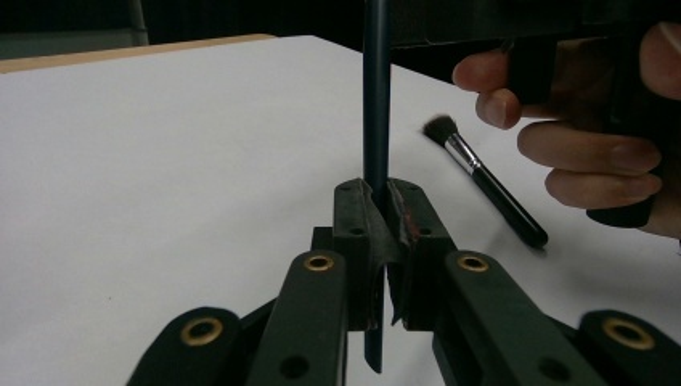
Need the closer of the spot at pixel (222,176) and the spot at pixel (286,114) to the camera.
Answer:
spot at pixel (222,176)
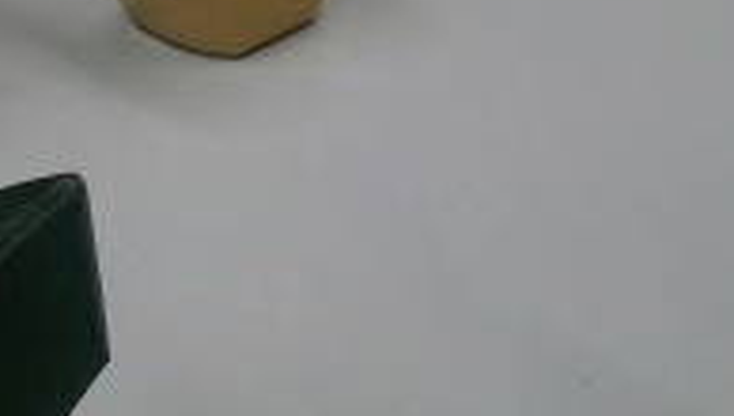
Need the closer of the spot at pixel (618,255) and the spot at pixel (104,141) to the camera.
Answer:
spot at pixel (618,255)
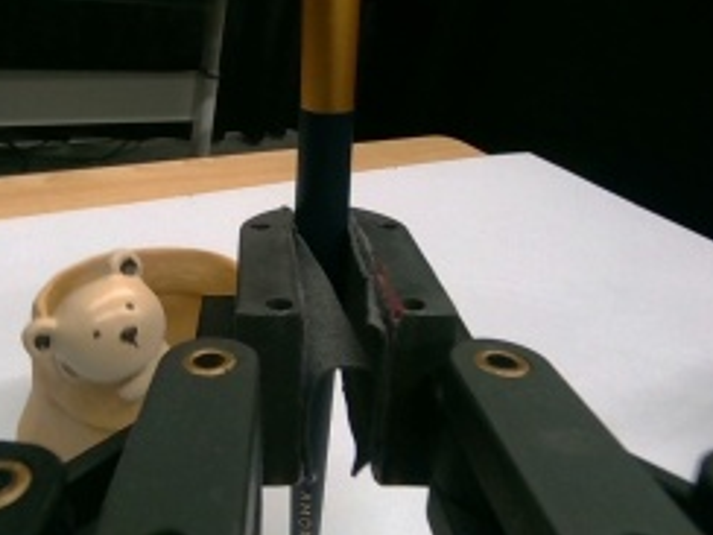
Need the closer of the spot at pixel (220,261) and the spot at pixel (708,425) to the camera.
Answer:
spot at pixel (220,261)
